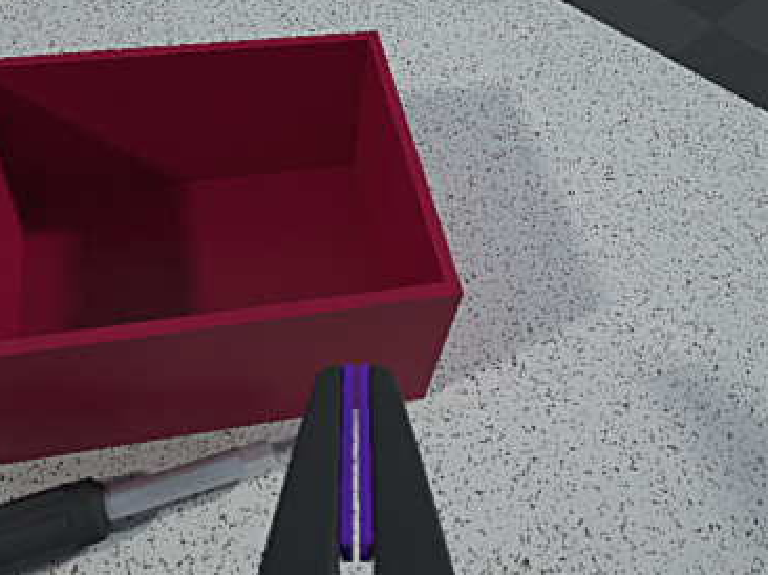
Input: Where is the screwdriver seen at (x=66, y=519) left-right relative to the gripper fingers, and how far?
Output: 8.2 centimetres to the left to line up with the screwdriver seen at (x=66, y=519).
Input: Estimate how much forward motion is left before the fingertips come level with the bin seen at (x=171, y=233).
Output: The bin seen at (x=171, y=233): 15.0 centimetres.
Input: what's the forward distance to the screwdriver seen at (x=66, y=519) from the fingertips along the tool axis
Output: Roughly 4.0 centimetres ahead of the tips.
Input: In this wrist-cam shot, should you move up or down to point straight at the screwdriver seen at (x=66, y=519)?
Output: Down from the camera's view.
